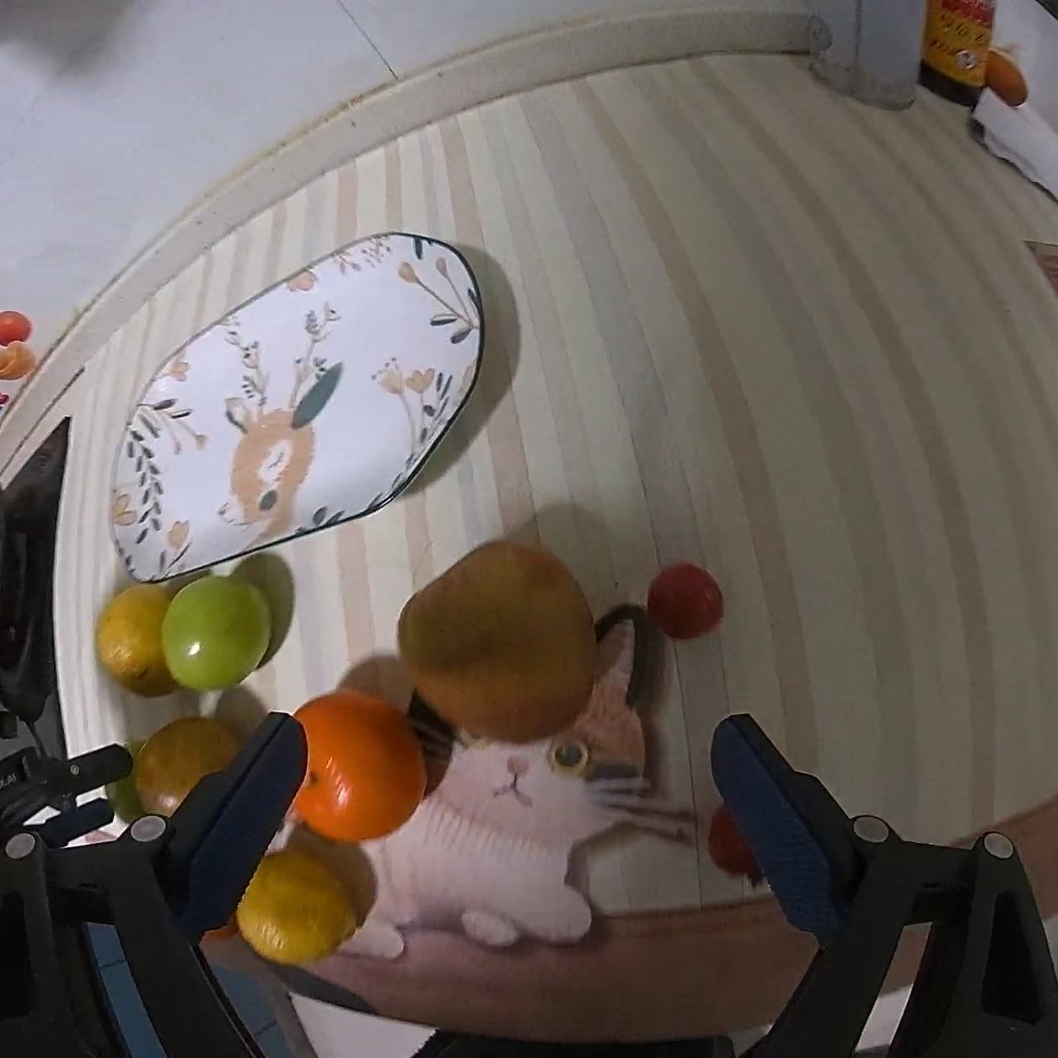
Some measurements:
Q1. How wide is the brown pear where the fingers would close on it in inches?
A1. 2.4 inches

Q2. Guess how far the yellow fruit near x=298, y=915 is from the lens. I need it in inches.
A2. 7.0 inches

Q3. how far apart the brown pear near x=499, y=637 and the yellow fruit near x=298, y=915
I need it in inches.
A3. 6.3 inches

